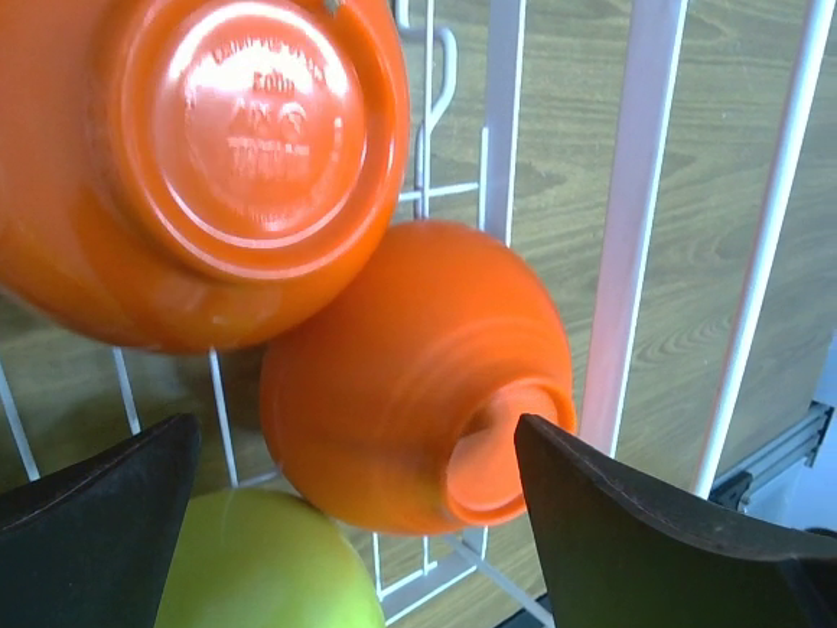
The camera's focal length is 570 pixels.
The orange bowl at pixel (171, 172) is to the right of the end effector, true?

no

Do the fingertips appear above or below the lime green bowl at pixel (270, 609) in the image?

above

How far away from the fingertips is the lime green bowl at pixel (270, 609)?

2.1 inches

